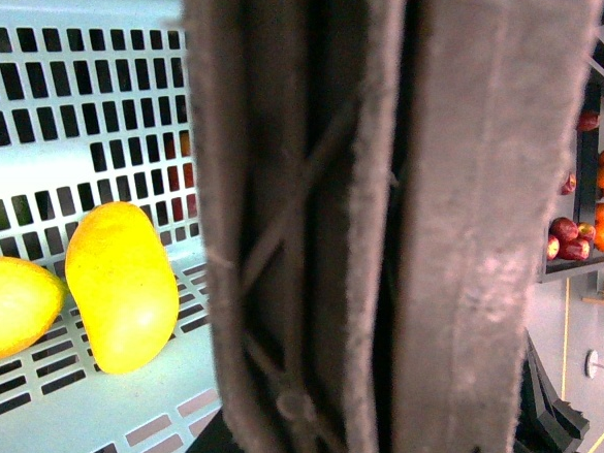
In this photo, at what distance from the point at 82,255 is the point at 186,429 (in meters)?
0.114

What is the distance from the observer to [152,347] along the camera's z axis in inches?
9.47

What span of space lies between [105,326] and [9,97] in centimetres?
15.0

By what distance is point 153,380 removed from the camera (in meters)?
0.238

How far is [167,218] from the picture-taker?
0.323 m

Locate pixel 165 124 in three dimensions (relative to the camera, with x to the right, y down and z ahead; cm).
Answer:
(-10.2, -7.6, 30.5)

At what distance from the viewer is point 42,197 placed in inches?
10.37

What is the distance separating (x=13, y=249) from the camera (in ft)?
0.852

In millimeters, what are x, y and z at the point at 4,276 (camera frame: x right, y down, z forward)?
(-171, 29, 231)

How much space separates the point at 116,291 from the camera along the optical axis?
9.04 inches

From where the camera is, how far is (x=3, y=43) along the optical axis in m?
0.232

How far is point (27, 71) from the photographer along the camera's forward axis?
0.244m

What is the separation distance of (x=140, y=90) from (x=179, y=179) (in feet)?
0.229

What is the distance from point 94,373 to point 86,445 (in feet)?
0.143

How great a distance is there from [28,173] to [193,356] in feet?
0.513

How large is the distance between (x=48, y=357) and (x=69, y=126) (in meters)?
0.147

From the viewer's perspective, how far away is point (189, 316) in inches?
11.10

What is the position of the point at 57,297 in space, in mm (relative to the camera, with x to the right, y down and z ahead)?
(-153, 45, 252)
